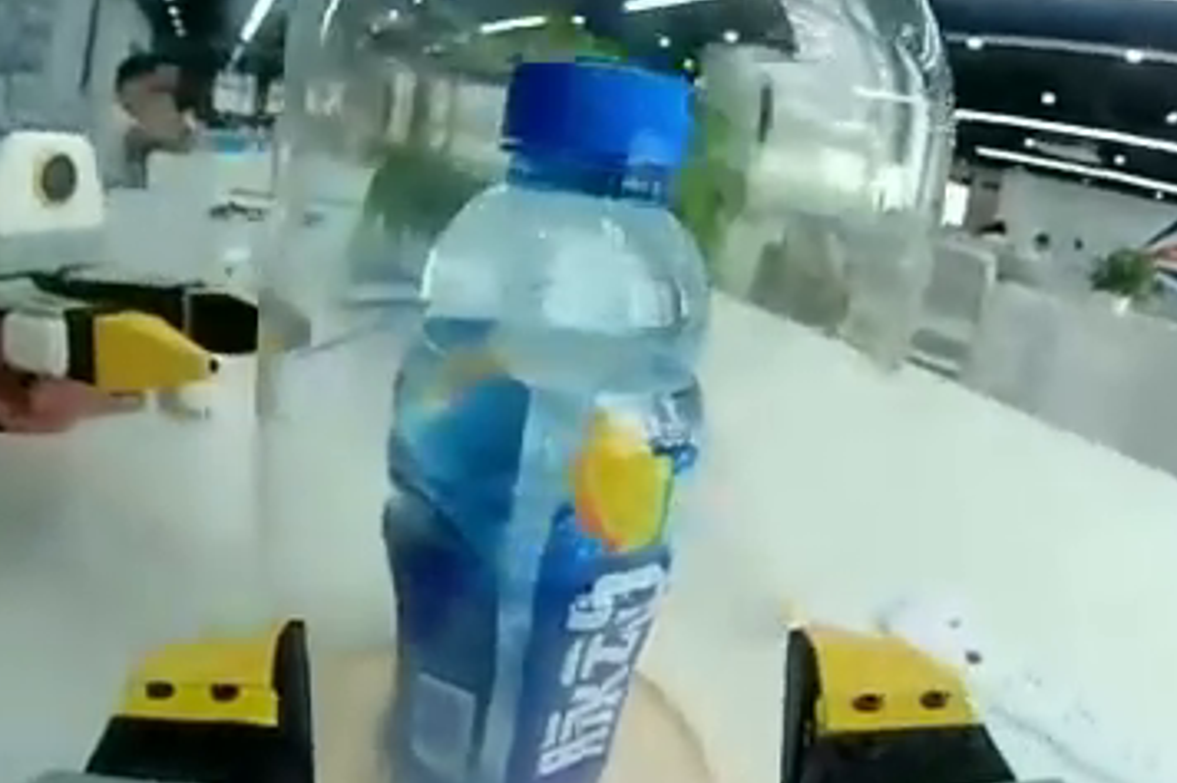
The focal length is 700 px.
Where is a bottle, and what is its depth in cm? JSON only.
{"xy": [547, 381], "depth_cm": 12.9}
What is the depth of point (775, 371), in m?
0.817
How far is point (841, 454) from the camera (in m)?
0.574
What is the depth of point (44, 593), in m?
0.226
